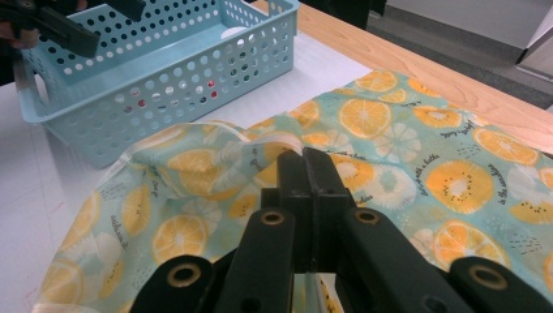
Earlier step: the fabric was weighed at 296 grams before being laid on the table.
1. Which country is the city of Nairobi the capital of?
Nairobi is the capital of Kenya.
2. Work out how far the spot at pixel [536, 189] is from the spot at pixel [77, 295]. In inches, please. Reply in plain English.
Straight line: 13.2 inches.
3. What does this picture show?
A black gripper is at a piece of fruit-patterned fabric on a table, with a light blue plastic basket behind it.
4. Find the depth of the cloth located at [403, 162]. In inches, please. Reply in plain English.
It's roughly 10.5 inches from the lens.
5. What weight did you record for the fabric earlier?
The recorded weight was 296 grams.
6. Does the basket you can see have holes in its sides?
Yes, its sides are covered in round holes.
7. Which is nearer in depth, the spot at pixel [115, 90] or the spot at pixel [424, 296]? Reply in plain English.
I'd say the spot at pixel [424, 296].
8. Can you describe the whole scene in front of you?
A light blue-green fabric printed with yellow and orange fruit slices lies across a white surface on a wood-look table, with my black gripper jaws at its near side. A pale blue basket full of round holes stands behind it at the upper left, with another black gripper-like part above it. Grey flooring is visible beyond the table.
9. What's the difference between how far the spot at pixel [526, 17] is and how far the spot at pixel [350, 134] is from the camera? In inches, please. Reply in plain English.
It's 37.1 inches farther away.
